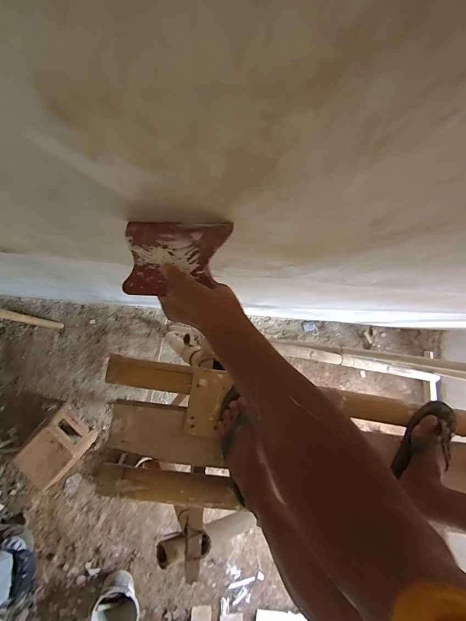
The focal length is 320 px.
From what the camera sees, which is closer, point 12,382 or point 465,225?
point 465,225

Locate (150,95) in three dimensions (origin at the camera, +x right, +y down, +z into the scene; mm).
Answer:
(-61, -160, 215)

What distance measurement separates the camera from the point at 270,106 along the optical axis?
0.745ft

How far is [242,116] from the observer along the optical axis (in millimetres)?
239

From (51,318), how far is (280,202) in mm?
2538

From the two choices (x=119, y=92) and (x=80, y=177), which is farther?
(x=80, y=177)

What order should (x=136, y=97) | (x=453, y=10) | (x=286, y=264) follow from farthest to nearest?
(x=286, y=264) > (x=136, y=97) > (x=453, y=10)

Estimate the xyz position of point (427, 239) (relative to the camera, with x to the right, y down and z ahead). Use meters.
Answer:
(0.306, -0.119, 0.540)

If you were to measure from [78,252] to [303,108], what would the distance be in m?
0.66

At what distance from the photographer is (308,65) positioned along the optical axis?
0.623 feet

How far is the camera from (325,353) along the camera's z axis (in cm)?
177.8

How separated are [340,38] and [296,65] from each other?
1.08 inches

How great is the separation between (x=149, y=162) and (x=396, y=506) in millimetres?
366

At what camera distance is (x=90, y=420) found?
2435mm

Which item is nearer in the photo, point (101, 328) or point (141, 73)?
point (141, 73)

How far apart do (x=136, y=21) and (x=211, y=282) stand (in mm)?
305

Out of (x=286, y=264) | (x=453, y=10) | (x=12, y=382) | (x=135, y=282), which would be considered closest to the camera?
(x=453, y=10)

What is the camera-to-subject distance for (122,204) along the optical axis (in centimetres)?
42.9

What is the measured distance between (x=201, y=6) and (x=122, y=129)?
13.2 centimetres

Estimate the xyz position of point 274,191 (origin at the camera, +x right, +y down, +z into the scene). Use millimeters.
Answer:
(47, -144, 375)

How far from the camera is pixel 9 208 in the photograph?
1.477ft

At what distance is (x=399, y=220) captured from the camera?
46.3 cm

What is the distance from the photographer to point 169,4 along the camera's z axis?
0.490 ft
